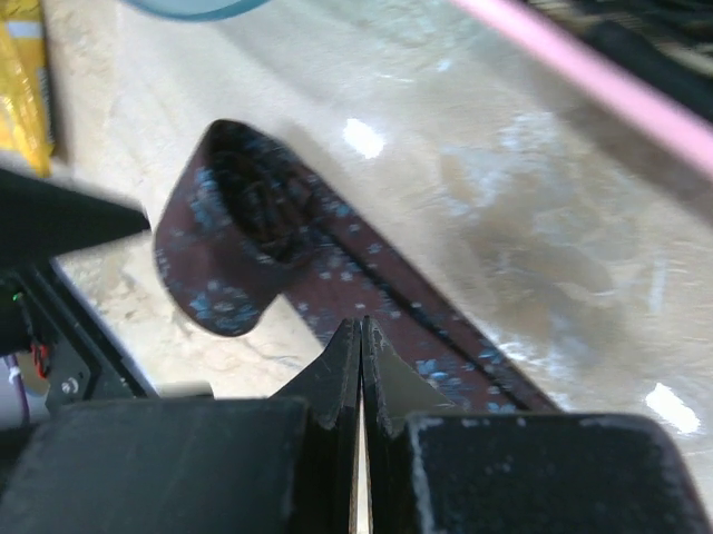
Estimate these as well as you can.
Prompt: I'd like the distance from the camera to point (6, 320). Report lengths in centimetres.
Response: 35.9 centimetres

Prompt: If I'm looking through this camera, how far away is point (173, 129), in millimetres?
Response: 257 millimetres

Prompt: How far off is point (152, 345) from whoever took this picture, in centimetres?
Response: 32.2 centimetres

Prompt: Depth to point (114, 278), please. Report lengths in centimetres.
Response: 32.6 centimetres

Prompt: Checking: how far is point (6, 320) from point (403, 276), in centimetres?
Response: 35.6 centimetres

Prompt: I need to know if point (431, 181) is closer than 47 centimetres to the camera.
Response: Yes

